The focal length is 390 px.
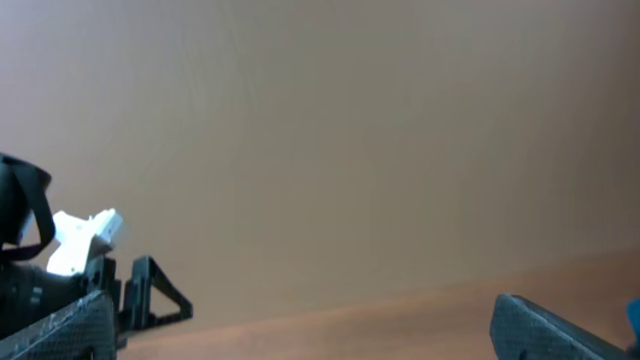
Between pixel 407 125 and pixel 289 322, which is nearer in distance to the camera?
pixel 407 125

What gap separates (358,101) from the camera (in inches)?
23.23

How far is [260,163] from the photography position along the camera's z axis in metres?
0.644

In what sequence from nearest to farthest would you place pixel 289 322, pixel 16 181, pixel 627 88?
pixel 16 181 < pixel 627 88 < pixel 289 322

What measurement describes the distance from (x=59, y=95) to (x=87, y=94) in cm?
5.6

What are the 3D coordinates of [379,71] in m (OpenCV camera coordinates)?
(0.087, -0.160, 0.572)

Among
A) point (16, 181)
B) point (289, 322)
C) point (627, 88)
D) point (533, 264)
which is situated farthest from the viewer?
point (289, 322)

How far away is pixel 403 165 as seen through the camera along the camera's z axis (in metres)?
0.608

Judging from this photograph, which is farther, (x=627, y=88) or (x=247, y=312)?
(x=247, y=312)

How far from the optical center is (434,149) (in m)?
0.594

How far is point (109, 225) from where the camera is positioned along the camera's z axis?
0.368m

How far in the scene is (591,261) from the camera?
59.7 cm

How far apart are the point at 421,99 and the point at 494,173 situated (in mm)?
159

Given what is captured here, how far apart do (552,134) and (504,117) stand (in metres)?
0.072

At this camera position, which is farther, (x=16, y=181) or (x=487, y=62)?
(x=487, y=62)

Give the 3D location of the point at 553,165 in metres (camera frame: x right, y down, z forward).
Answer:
(0.342, -0.021, 0.574)

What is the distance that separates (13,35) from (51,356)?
0.797 meters

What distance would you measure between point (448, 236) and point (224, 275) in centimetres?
40.0

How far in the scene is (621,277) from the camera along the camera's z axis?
1.784 ft

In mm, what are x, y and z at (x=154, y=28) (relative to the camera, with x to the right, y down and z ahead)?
(-262, -241, 606)

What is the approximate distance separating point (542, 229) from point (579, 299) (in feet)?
0.372

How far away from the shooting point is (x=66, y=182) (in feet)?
2.352

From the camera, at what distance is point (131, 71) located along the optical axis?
2.076 ft
